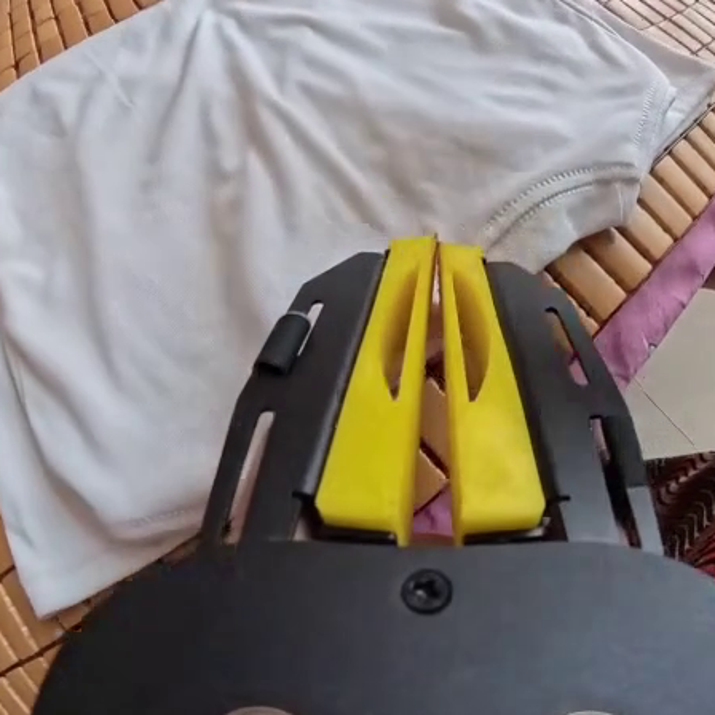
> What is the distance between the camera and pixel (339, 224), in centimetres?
It's about 23.3 cm away.
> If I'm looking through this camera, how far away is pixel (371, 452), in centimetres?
That's 7.7 cm.
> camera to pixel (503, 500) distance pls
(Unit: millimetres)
The camera is 68 mm from pixel (503, 500).
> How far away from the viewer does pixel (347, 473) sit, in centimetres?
Somewhere near 7.4 cm.
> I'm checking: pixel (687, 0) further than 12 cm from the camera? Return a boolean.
True
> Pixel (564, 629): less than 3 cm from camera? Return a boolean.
False
